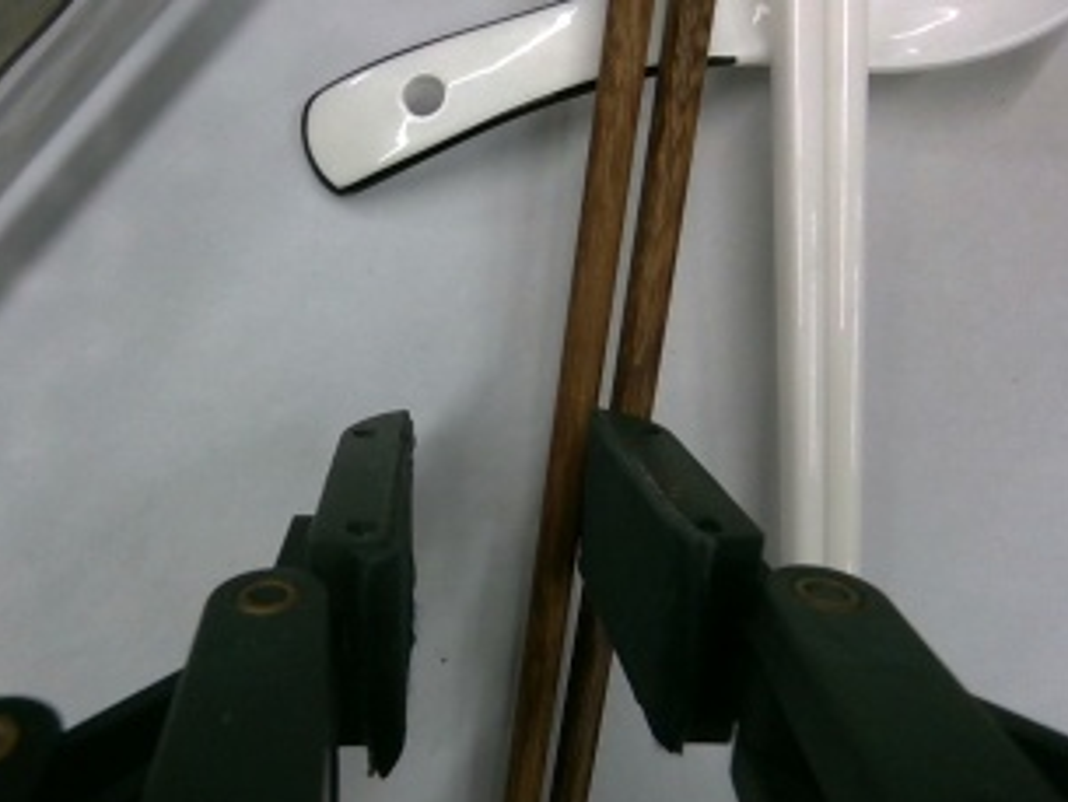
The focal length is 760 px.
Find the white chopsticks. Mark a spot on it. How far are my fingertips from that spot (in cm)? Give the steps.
Where the fingertips would meet: at (501, 471), depth ≈ 11.4 cm
White chopsticks: at (821, 264), depth ≈ 12.0 cm
Ahead = object depth − fingertip depth = 12.0 − 11.4 = 0.6 cm
Right of the fingertips ≈ 5.1 cm
Down from the fingertips ≈ -3.2 cm
Total distance = √(ahead² + right² + down²) = √(0.6² + 5.1² + (-3.2)²) = 6.1 cm
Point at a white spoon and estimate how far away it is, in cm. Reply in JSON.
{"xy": [467, 96], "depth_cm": 11.6}
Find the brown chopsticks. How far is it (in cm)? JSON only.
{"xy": [586, 348], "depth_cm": 10.2}
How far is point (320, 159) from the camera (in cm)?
12.2
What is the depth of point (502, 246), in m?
0.126
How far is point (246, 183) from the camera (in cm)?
12.4
